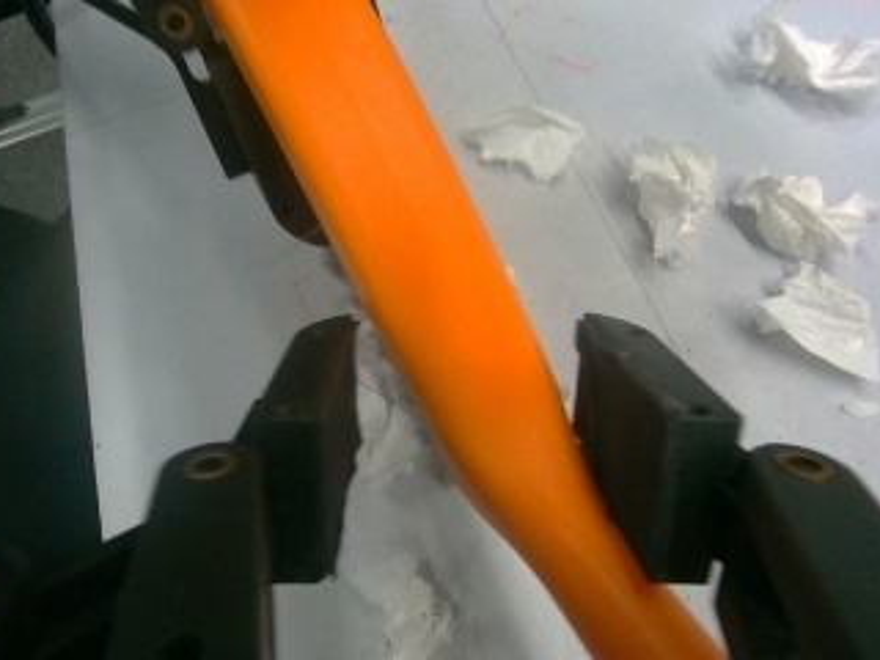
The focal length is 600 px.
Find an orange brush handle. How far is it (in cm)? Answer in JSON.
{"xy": [320, 64], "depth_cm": 8.6}
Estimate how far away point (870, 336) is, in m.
0.185
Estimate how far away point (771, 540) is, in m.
0.061
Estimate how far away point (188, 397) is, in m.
0.213
